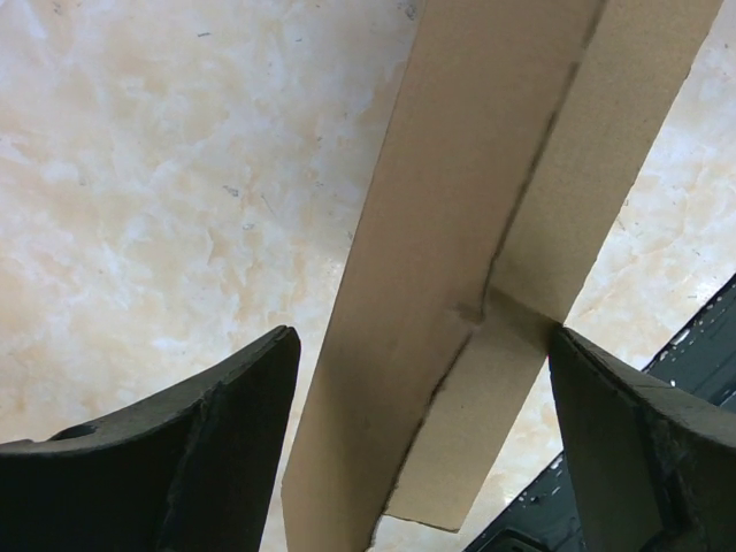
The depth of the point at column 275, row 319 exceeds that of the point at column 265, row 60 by 7.3 cm.
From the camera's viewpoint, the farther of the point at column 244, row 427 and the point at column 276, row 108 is the point at column 276, row 108.
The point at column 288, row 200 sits 32.8 cm from the camera.
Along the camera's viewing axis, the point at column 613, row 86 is 10.7 cm out.
